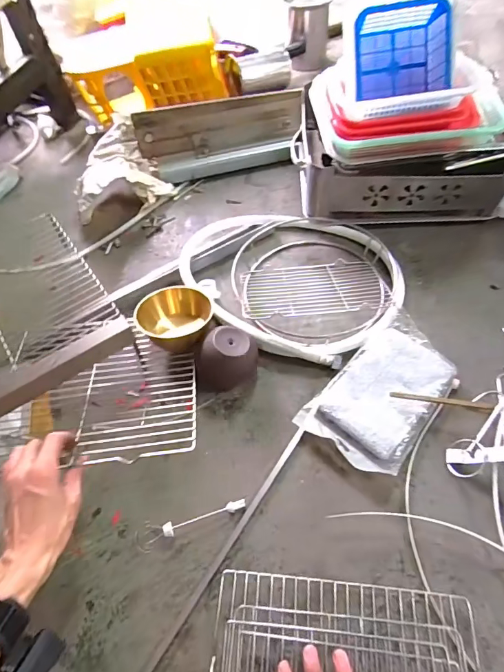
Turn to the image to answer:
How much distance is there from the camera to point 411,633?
45.3 cm

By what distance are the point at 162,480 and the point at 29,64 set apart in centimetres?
107.7

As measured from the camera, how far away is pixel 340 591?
0.478 m

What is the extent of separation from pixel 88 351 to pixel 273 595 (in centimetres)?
40.0

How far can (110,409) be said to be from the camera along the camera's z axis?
0.641 meters

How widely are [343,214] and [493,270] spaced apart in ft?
1.005

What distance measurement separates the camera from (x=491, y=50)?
1334 millimetres

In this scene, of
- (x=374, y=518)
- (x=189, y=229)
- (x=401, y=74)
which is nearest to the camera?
(x=374, y=518)

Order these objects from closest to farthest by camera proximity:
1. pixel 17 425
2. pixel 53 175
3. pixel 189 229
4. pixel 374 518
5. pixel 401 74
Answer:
pixel 374 518 → pixel 17 425 → pixel 401 74 → pixel 189 229 → pixel 53 175

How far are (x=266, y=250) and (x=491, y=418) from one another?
1.619 feet

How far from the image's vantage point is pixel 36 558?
0.401 m

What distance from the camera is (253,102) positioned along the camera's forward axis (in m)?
0.945

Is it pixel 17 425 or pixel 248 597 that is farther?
pixel 17 425

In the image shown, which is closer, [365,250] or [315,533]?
[315,533]

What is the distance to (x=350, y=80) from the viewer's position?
671 millimetres

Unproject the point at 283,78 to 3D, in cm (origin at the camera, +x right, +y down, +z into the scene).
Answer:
(8.9, -73.4, 115.1)

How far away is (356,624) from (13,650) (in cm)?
35.0

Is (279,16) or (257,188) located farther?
(279,16)

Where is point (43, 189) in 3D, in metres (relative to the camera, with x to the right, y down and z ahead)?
(-0.524, -0.367, 1.011)

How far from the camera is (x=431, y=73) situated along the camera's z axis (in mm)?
683

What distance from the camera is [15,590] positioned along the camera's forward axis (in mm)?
368

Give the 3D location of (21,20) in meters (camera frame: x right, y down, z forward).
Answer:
(-0.554, -0.757, 0.966)

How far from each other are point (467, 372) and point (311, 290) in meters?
0.282
